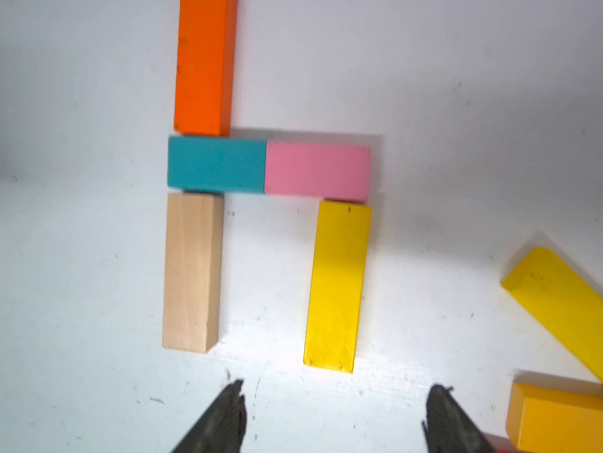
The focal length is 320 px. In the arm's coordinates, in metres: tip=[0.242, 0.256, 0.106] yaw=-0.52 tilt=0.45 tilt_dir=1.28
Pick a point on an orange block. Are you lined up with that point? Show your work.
Orange block: at (205, 49)
Where the gripper would land: (342, 315)
Gap right in the image ~ -0.080 m
Gap up in the image ~ 0.140 m
Image right, in the arm's axes = (cos(yaw), sin(yaw)) = (cos(-0.52), sin(-0.52)) = (0.868, -0.497)
Image up, in the arm's axes = (-sin(yaw), cos(yaw)) = (0.497, 0.868)
Move = gap right * image right + gap up * image up = -0.080 * (0.868, -0.497) + 0.140 * (0.497, 0.868) = (0.000, 0.161) m
Target = tip + move = (0.242, 0.256) + (0.000, 0.161) = (0.242, 0.417) m
Distance to move = sqrt(0.000**2 + 0.161**2) = 0.161 m
Lined up (within 0.02 m)? 0.161 >= 0.02, so no
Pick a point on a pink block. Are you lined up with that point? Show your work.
Pink block: at (318, 171)
Where the gripper would land: (342, 315)
Gap right in the image ~ -0.015 m
Gap up in the image ~ 0.076 m
Image right, in the arm's axes = (cos(yaw), sin(yaw)) = (cos(-0.52), sin(-0.52)) = (0.868, -0.497)
Image up, in the arm's axes = (-sin(yaw), cos(yaw)) = (0.497, 0.868)
Move = gap right * image right + gap up * image up = -0.015 * (0.868, -0.497) + 0.076 * (0.497, 0.868) = (0.025, 0.073) m
Target = tip + move = (0.242, 0.256) + (0.025, 0.073) = (0.267, 0.329) m
Distance to move = sqrt(0.025**2 + 0.073**2) = 0.077 m
Lined up (within 0.02 m)? 0.077 >= 0.02, so no
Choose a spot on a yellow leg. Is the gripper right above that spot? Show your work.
Yellow leg: at (336, 286)
Where the gripper would land: (342, 315)
Gap right in the image ~ -0.004 m
Gap up in the image ~ 0.016 m
Image right, in the arm's axes = (cos(yaw), sin(yaw)) = (cos(-0.52), sin(-0.52)) = (0.868, -0.497)
Image up, in the arm's axes = (-sin(yaw), cos(yaw)) = (0.497, 0.868)
Move = gap right * image right + gap up * image up = -0.004 * (0.868, -0.497) + 0.016 * (0.497, 0.868) = (0.004, 0.016) m
Target = tip + move = (0.242, 0.256) + (0.004, 0.016) = (0.246, 0.272) m
Distance to move = sqrt(0.004**2 + 0.016**2) = 0.016 m
Lined up (within 0.02 m)? 0.016 < 0.02, so yes
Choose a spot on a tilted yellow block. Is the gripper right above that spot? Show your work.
Tilted yellow block: at (590, 328)
Where the gripper would land: (342, 315)
Gap right in the image ~ 0.128 m
Gap up in the image ~ 0.000 m
Image right, in the arm's axes = (cos(yaw), sin(yaw)) = (cos(-0.52), sin(-0.52)) = (0.868, -0.497)
Image up, in the arm's axes = (-sin(yaw), cos(yaw)) = (0.497, 0.868)
Move = gap right * image right + gap up * image up = 0.128 * (0.868, -0.497) + 0.000 * (0.497, 0.868) = (0.111, -0.064) m
Target = tip + move = (0.242, 0.256) + (0.111, -0.064) = (0.353, 0.192) m
Distance to move = sqrt(0.111**2 + (-0.064)**2) = 0.128 m
Lined up (within 0.02 m)? 0.128 >= 0.02, so no
